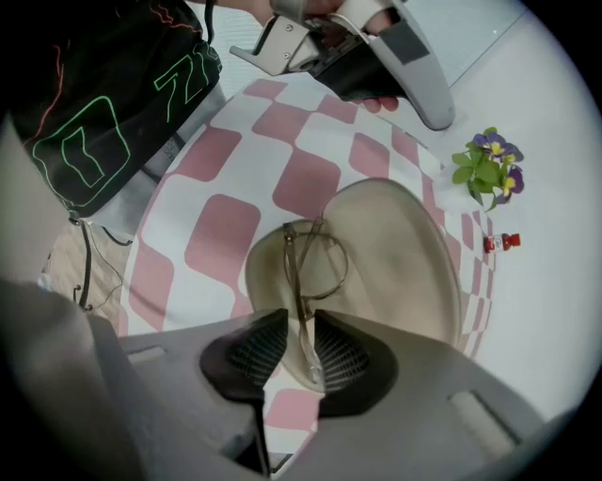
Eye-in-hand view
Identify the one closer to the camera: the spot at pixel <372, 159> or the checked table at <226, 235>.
The checked table at <226, 235> is closer to the camera.

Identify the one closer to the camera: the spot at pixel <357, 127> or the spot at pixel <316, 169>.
The spot at pixel <316, 169> is closer to the camera.

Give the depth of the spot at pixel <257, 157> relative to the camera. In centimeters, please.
Close to 17.3 centimeters.

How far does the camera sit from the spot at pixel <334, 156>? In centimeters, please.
The depth is 19.0 centimeters.

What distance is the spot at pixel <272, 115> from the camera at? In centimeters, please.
Depth: 19.0 centimeters.

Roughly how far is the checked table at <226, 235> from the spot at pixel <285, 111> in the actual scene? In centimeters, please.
Straight line: 23.2 centimeters.

